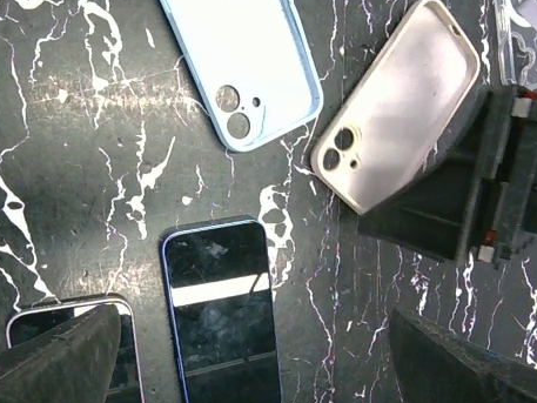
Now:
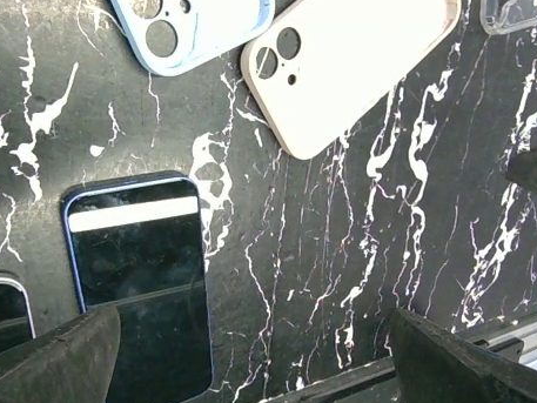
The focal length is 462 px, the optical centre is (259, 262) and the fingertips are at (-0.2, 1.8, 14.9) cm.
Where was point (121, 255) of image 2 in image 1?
[205, 283]
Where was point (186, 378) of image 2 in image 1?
[257, 397]
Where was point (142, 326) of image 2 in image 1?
[221, 345]
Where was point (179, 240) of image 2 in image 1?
[250, 272]
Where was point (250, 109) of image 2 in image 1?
[305, 166]
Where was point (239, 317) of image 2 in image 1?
[303, 344]
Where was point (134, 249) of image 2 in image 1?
[215, 278]
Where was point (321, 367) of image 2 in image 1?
[383, 399]
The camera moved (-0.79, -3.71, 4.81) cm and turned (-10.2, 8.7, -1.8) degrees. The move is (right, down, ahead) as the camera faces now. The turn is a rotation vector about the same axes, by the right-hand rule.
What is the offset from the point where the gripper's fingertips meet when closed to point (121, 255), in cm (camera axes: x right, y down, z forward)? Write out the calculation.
In image 1: (205, 283)
Lens distortion: small
Corrected for the turn = (205, 283) rotated by (10.2, -8.7, 1.8) degrees = (132, 197)
Disparity in y = 197 − 255 = -58 px
Pixels from centre = 197 − 262 = -65 px
Depth = (focal length × move down − pixels from centre × move ahead) ÷ disparity = (462 × (-3.71) − (-65) × 4.81) ÷ (-58) = (-1714.02 − (-312.65)) ÷ (-58) = -1401.37 ÷ (-58) = 24.2 cm
Right of the camera = (x − centre x) × depth ÷ focal length = (121 − 259) × 24.2 ÷ 462 = -7.2 cm
Down from the camera = (y − centre y) × depth ÷ focal length = (255 − 262) × 24.2 ÷ 462 = -0.4 cm
From the fingertips = (right, down, depth) − fingertips = (-7.2, -0.4, 24.2) − (-0.2, 1.8, 14.9) = (-7.0, -2.2, 9.3) cm
Would closing now pinch that exact spot? no
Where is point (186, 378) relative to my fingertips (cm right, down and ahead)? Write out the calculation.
In image 1: (257, 397)
Lens distortion: small
Corrected for the turn = (257, 397) rotated by (10.2, -8.7, 1.8) degrees = (184, 311)
Disparity in y = 311 − 378 = -67 px
Pixels from centre = 311 − 262 = 49 px
Depth = (focal length × move down − pixels from centre × move ahead) ÷ disparity = (462 × (-3.71) − 49 × 4.81) ÷ (-67) = (-1714.02 − 235.69) ÷ (-67) = -1949.71 ÷ (-67) = 29.1 cm
Right of the camera = (x − centre x) × depth ÷ focal length = (186 − 259) × 29.1 ÷ 462 = -4.6 cm
Down from the camera = (y − centre y) × depth ÷ focal length = (378 − 262) × 29.1 ÷ 462 = 7.3 cm
From the fingertips = (right, down, depth) − fingertips = (-4.6, 7.3, 29.1) − (-0.2, 1.8, 14.9) = (-4.4, 5.5, 14.2) cm
Would closing now pinch that exact spot? no
